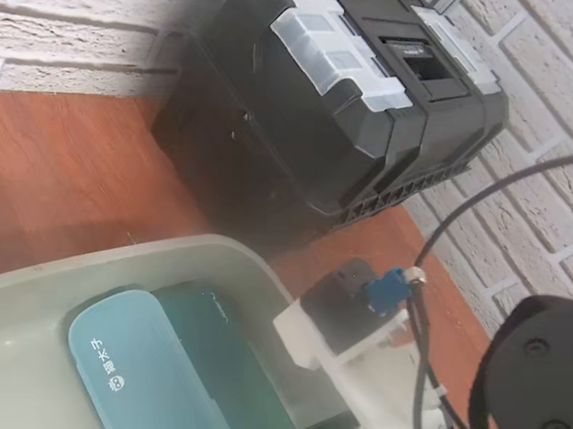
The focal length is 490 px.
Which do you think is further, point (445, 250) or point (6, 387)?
point (445, 250)

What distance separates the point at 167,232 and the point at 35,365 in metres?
0.19

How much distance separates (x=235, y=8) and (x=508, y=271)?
21.88 inches

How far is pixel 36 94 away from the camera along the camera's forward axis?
1.452 ft

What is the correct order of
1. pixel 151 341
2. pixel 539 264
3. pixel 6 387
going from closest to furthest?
1. pixel 6 387
2. pixel 151 341
3. pixel 539 264

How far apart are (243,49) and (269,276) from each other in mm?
181

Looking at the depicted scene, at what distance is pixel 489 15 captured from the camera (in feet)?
2.55

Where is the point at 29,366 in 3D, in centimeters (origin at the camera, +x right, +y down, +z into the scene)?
(-17.2, 9.5, 29.3)

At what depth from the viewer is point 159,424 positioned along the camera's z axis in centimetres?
31.5

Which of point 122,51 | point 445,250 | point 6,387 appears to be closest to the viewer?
point 6,387

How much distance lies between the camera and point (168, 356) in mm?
351

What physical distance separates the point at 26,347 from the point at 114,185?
0.18m

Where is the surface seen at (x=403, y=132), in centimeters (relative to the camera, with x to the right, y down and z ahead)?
(8.8, -5.9, 44.1)

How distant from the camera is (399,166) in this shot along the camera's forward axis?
0.48 m

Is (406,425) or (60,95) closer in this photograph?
(406,425)

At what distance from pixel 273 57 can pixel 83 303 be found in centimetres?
23.9

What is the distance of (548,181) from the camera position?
0.75 metres

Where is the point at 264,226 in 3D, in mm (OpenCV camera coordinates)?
(-23, 12, 454)

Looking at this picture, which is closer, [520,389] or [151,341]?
[520,389]

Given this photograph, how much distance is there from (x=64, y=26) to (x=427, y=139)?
34.0 centimetres

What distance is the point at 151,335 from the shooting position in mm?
350

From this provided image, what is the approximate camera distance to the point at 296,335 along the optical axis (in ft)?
0.78

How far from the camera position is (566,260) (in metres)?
0.75
